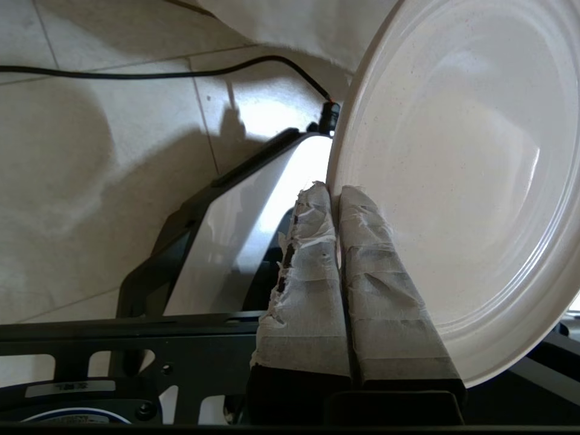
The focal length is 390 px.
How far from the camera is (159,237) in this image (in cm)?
59.6

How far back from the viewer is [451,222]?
19.0 cm

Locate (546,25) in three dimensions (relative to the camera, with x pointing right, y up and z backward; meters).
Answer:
(0.114, 0.085, -0.170)

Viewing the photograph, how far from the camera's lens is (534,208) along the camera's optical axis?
204mm

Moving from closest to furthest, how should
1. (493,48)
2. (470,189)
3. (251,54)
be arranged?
(493,48), (470,189), (251,54)

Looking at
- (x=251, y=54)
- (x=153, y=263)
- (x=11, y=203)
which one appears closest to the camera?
(x=153, y=263)

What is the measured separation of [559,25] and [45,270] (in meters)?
0.66

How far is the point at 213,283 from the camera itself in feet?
1.52

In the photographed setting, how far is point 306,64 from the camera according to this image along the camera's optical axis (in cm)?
70.6

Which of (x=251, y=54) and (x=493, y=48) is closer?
(x=493, y=48)

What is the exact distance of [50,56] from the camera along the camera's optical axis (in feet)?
1.79

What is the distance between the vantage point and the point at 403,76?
15.4 cm

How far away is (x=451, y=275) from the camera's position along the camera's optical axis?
19.7cm

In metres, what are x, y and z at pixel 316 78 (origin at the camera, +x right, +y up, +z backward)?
(0.049, 0.253, -0.714)

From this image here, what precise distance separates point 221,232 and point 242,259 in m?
0.04

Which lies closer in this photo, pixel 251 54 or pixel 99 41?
pixel 99 41

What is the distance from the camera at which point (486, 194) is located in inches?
7.59

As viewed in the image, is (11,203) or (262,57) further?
(262,57)

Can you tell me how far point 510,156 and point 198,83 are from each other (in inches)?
21.27

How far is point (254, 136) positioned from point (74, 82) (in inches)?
10.88

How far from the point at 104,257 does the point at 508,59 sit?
61.0 centimetres

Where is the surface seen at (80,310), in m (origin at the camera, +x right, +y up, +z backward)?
(-0.329, -0.147, -0.625)

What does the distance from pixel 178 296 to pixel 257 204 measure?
14.1 cm
